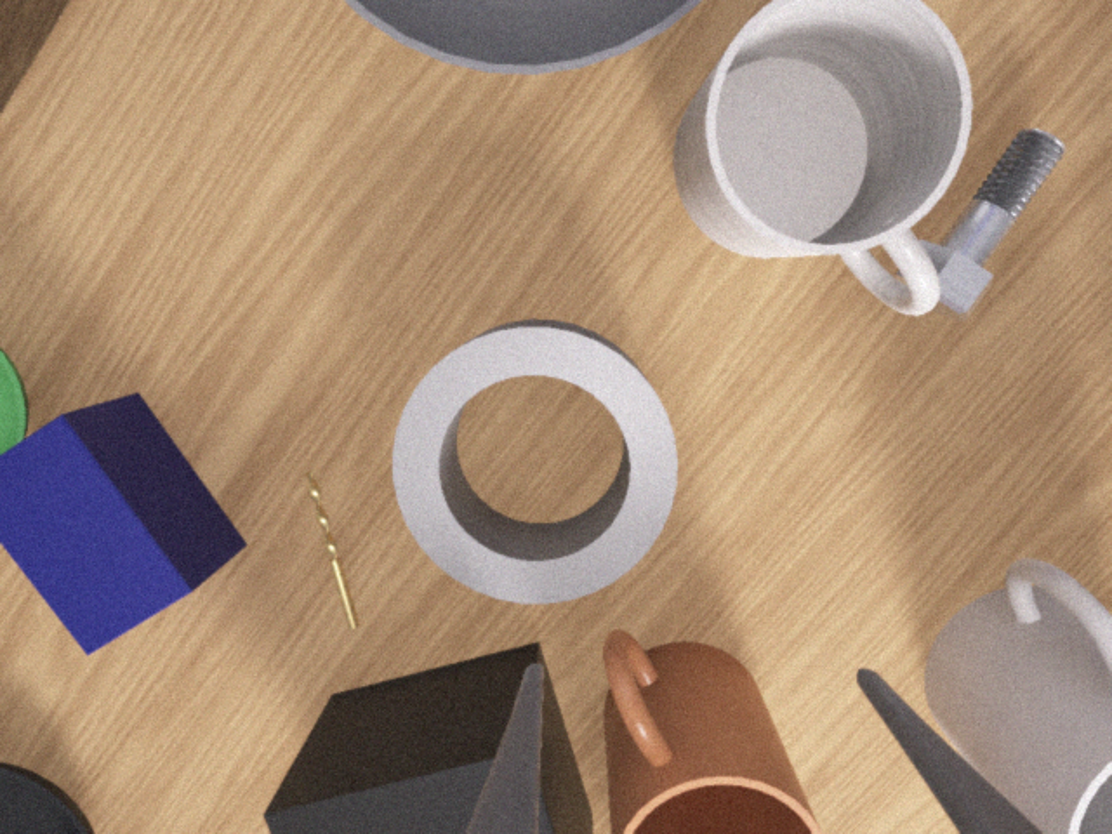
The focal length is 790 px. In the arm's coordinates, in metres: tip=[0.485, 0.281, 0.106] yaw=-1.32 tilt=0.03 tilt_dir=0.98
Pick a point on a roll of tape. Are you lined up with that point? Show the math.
Roll of tape: pixel (506, 541)
Spot straight below the gripper: (636, 466)
Error right in the image ≈ -0.053 m
Error up in the image ≈ -0.038 m
Image right, in the arm's axes = (cos(yaw), sin(yaw)) = (cos(-1.32), sin(-1.32)) = (0.248, -0.969)
Image up, in the arm's axes = (-sin(yaw), cos(yaw)) = (0.969, 0.248)
Move = error right * image right + error up * image up = -0.053 * (0.248, -0.969) + (-0.038) * (0.969, 0.248) = (-0.050, 0.042) m
Goal = tip + move = (0.485, 0.281) + (-0.050, 0.042) = (0.435, 0.323) m
Distance to move = sqrt((-0.050)^2 + 0.042^2) = 0.065 m
Lined up (within 0.02 m)? 0.065 >= 0.02, so no
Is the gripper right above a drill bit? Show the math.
Drill bit: pixel (332, 553)
Spot straight below the gripper: (636, 466)
Error right in the image ≈ -0.136 m
Error up in the image ≈ -0.056 m
Image right, in the arm's axes = (cos(yaw), sin(yaw)) = (cos(-1.32), sin(-1.32)) = (0.248, -0.969)
Image up, in the arm's axes = (-sin(yaw), cos(yaw)) = (0.969, 0.248)
Move = error right * image right + error up * image up = -0.136 * (0.248, -0.969) + (-0.056) * (0.969, 0.248) = (-0.088, 0.118) m
Goal = tip + move = (0.485, 0.281) + (-0.088, 0.118) = (0.397, 0.399) m
Distance to move = sqrt((-0.088)^2 + 0.118^2) = 0.147 m
Lined up (within 0.02 m)? 0.147 >= 0.02, so no
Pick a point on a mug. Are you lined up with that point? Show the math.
Mug: pixel (695, 746)
Spot straight below the gripper: (636, 466)
Error right in the image ≈ 0.022 m
Error up in the image ≈ -0.099 m
Image right, in the arm's axes = (cos(yaw), sin(yaw)) = (cos(-1.32), sin(-1.32)) = (0.248, -0.969)
Image up, in the arm's axes = (-sin(yaw), cos(yaw)) = (0.969, 0.248)
Move = error right * image right + error up * image up = 0.022 * (0.248, -0.969) + (-0.099) * (0.969, 0.248) = (-0.090, -0.046) m
Goal = tip + move = (0.485, 0.281) + (-0.090, -0.046) = (0.395, 0.235) m
Distance to move = sqrt((-0.090)^2 + (-0.046)^2) = 0.101 m
Lined up (within 0.02 m)? 0.101 >= 0.02, so no
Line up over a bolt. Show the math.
Bolt: pixel (989, 221)
Spot straight below the gripper: (636, 466)
Error right in the image ≈ 0.138 m
Error up in the image ≈ 0.097 m
Image right, in the arm's axes = (cos(yaw), sin(yaw)) = (cos(-1.32), sin(-1.32)) = (0.248, -0.969)
Image up, in the arm's axes = (-sin(yaw), cos(yaw)) = (0.969, 0.248)
Move = error right * image right + error up * image up = 0.138 * (0.248, -0.969) + 0.097 * (0.969, 0.248) = (0.128, -0.110) m
Goal = tip + move = (0.485, 0.281) + (0.128, -0.110) = (0.613, 0.171) m
Distance to move = sqrt(0.128^2 + (-0.110)^2) = 0.169 m
Lined up before the move (within 0.02 m)? 0.169 >= 0.02, so no
